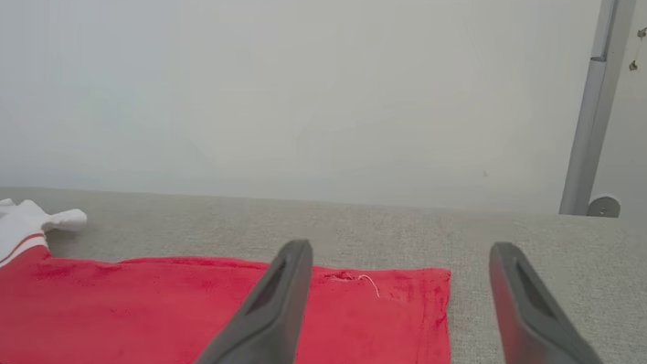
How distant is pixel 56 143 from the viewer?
0.679m

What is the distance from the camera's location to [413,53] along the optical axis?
50.7 centimetres

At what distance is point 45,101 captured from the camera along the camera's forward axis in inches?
25.55

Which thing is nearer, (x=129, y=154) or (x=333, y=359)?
(x=333, y=359)

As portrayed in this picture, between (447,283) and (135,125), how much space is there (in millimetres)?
497

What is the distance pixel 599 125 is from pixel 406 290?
0.386 metres

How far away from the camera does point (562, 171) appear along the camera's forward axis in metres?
0.535

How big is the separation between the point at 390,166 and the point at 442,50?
0.537 ft

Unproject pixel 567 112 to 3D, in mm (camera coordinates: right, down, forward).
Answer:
(288, -82, 497)

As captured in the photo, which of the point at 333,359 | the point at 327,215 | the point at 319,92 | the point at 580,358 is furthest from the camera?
the point at 319,92

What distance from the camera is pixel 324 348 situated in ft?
0.849

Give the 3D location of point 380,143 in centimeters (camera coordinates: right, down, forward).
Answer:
(7.2, -4.9, 57.1)

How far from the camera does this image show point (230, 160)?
63.1cm

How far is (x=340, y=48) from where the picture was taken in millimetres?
525

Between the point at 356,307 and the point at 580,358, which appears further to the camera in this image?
the point at 356,307

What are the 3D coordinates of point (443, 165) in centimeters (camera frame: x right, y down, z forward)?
(15.4, -2.1, 56.6)

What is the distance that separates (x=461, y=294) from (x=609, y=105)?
14.58 inches

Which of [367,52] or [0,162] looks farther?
[0,162]

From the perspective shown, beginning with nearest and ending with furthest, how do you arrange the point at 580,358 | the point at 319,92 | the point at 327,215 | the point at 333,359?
the point at 580,358 < the point at 333,359 < the point at 327,215 < the point at 319,92

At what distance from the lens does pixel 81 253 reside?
1.209 feet

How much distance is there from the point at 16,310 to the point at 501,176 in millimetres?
494

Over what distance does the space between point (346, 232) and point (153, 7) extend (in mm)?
375

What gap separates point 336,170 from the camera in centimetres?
60.5
